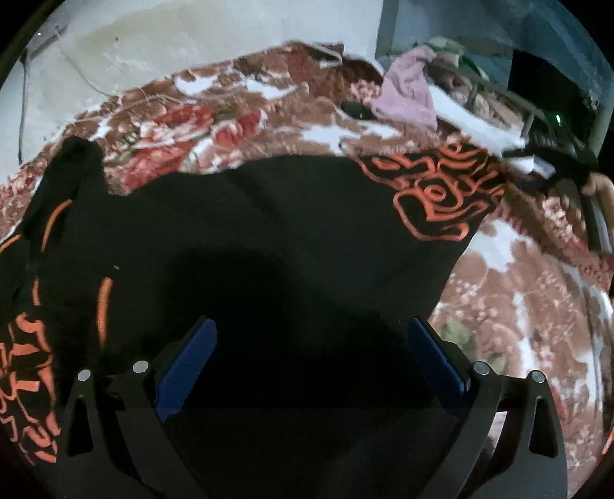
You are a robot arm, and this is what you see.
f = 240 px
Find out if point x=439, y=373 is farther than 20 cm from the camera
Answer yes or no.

No.

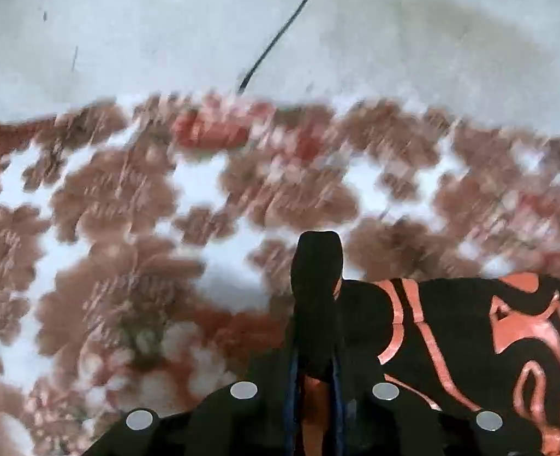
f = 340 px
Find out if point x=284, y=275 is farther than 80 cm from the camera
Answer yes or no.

No.

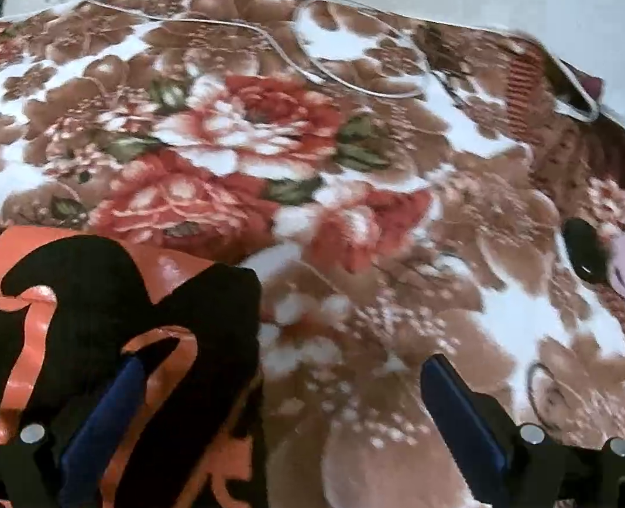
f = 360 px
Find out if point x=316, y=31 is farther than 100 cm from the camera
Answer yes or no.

No.

